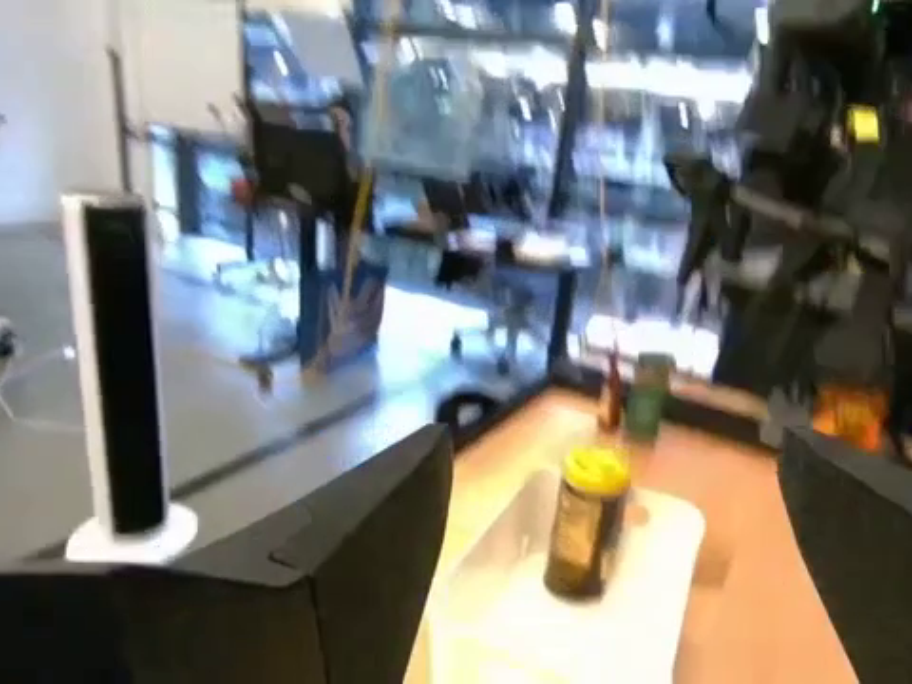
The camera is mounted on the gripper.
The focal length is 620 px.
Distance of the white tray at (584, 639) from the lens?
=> 42.5 cm
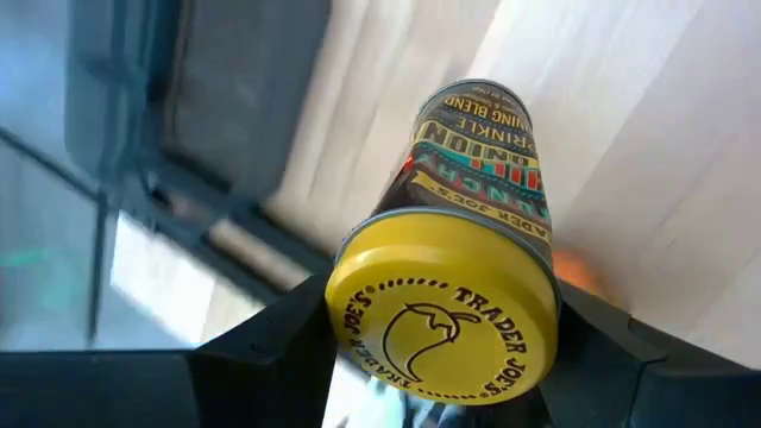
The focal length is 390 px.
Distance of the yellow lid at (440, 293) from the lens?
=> 6.8 cm
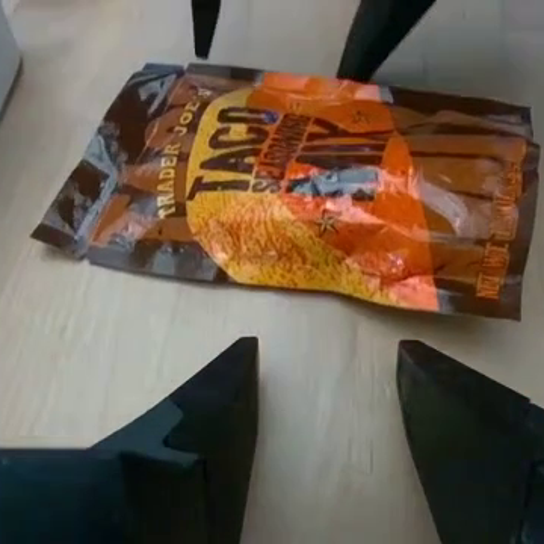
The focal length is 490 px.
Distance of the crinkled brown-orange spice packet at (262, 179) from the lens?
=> 12.9 cm
